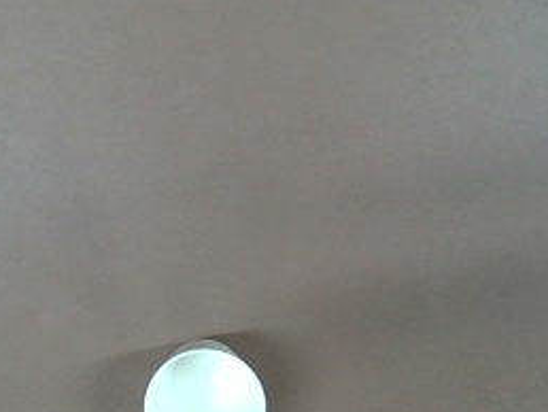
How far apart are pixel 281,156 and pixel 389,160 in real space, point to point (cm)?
It's about 7.8 cm.
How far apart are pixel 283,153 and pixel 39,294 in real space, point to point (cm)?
It's about 20.4 cm.
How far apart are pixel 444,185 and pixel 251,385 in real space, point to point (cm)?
It's about 20.4 cm.
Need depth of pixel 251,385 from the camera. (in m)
Pixel 251,385 sits about 0.536 m away.
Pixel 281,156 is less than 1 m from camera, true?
yes
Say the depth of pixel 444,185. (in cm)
61.2 cm.
